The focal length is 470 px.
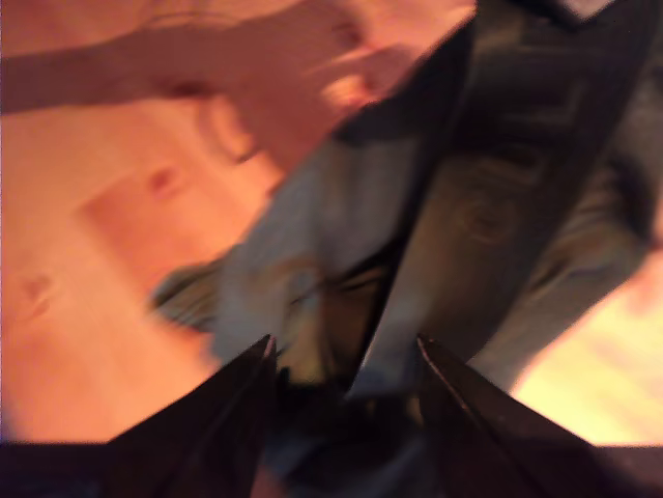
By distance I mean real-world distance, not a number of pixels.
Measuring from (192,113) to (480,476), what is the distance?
0.334m

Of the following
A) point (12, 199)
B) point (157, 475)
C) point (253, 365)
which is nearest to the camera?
point (157, 475)

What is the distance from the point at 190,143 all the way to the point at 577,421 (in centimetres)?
29.9

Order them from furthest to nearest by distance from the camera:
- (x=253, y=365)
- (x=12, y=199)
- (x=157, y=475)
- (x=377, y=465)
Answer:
(x=12, y=199) > (x=377, y=465) > (x=253, y=365) > (x=157, y=475)

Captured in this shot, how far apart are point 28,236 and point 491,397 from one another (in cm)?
32.4

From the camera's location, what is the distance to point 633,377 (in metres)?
0.248

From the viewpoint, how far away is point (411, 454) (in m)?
0.216

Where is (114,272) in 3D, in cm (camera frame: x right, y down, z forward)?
(-13.9, 1.4, 29.5)

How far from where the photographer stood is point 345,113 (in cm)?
34.6

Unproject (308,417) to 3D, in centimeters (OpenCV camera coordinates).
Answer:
(-1.4, 8.2, 23.0)

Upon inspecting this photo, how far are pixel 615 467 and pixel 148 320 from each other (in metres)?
0.265

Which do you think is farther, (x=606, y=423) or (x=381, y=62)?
(x=381, y=62)

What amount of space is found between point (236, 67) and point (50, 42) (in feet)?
0.570

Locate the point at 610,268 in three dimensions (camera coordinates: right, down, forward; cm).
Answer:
(15.7, 1.1, 27.3)

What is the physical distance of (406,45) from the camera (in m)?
0.378

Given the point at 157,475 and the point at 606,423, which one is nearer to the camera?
the point at 157,475

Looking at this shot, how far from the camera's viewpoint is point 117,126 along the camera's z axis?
35.5 centimetres

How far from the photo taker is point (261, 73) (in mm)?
373

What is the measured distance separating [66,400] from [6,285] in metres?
0.093

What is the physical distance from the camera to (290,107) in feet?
1.157

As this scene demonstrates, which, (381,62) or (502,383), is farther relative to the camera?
(381,62)

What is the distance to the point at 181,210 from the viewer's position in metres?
0.314

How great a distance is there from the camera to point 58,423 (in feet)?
0.829
